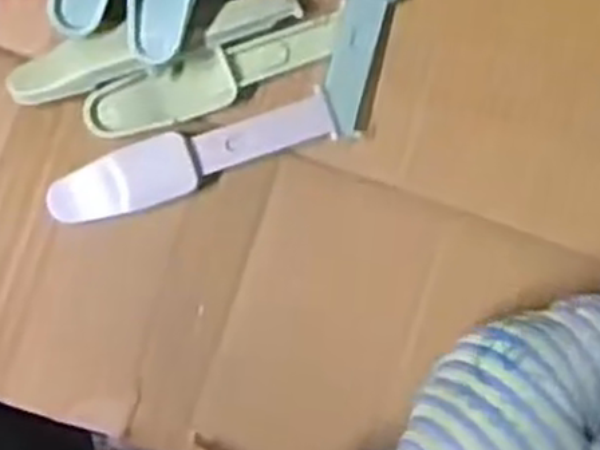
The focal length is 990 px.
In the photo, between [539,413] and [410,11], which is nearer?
[539,413]

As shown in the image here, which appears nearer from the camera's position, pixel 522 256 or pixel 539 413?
pixel 539 413

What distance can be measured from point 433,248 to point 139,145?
0.384 feet

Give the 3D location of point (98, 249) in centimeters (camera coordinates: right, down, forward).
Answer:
(-7.3, 0.9, 36.0)

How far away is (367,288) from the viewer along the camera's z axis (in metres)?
0.376

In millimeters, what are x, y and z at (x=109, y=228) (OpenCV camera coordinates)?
(-69, 1, 359)

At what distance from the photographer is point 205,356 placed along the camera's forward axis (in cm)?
37.0

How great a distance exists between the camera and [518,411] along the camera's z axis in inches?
11.91

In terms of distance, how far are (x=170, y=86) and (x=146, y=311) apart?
3.27 inches

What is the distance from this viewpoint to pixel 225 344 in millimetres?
371

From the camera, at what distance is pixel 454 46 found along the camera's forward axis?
381 mm

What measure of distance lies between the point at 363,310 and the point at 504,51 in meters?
0.115

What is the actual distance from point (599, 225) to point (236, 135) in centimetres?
14.7

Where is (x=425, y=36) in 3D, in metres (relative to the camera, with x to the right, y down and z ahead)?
(0.048, -0.072, 0.379)

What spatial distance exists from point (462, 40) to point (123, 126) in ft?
0.438

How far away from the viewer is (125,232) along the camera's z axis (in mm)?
361

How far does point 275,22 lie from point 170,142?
0.057 m

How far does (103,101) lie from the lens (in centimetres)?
35.5

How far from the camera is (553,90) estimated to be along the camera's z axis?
38.6 centimetres

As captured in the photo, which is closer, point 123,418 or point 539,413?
point 539,413

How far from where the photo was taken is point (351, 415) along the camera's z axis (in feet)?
1.231
